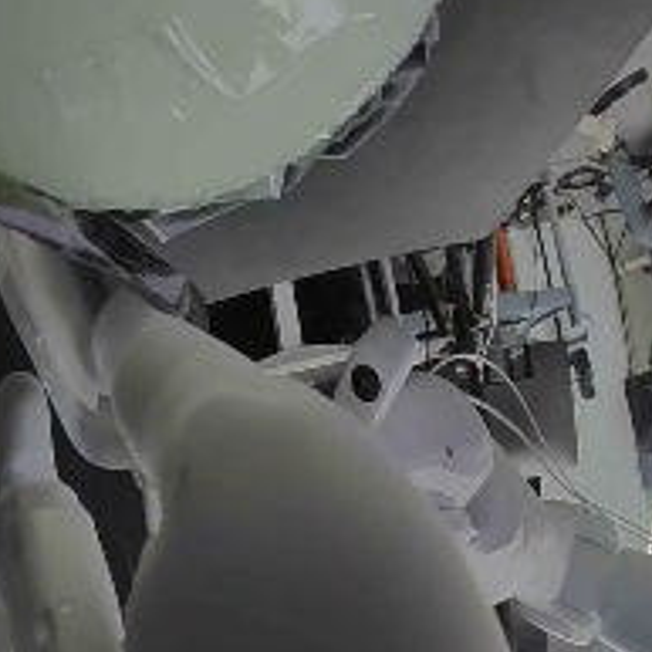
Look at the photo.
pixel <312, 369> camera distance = 160.5 cm
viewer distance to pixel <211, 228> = 48.8 cm
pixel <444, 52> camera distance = 35.7 cm
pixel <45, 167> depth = 8.0 cm
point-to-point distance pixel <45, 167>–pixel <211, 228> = 41.7 cm
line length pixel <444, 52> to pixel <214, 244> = 29.2 cm
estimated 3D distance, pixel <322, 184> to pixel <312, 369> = 114.5 cm
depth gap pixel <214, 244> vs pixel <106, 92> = 44.8 cm
